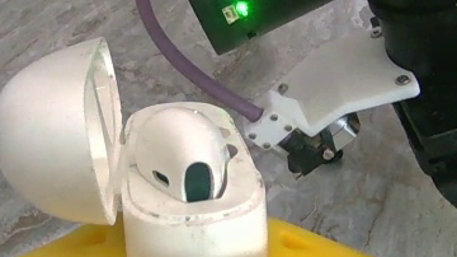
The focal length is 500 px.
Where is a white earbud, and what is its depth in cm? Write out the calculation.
Location: (179, 150)
Opposite edges: (135, 148), (226, 160)
Size in the image = √((226 − 135)² + (160 − 148)²) = 92 px
Physical size ≈ 1.3 cm
Distance = focal length × physical size / size in the image = 500 × 1.3 / 92 = 7.1 cm
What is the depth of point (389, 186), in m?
0.30
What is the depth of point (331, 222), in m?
0.29
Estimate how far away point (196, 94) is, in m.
0.39
